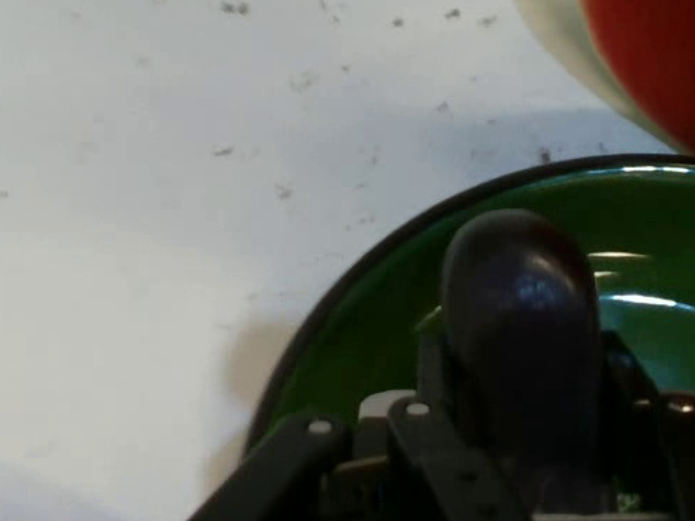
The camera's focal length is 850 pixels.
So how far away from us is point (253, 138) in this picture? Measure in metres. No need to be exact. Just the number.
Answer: 0.28
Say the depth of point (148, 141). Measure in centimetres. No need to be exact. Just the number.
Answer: 28
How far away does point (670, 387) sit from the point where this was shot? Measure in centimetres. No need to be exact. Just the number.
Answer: 25
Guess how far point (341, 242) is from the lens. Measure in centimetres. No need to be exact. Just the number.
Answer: 27
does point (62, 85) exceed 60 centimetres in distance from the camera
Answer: No
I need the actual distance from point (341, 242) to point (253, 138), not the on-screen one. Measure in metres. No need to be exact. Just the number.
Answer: 0.05
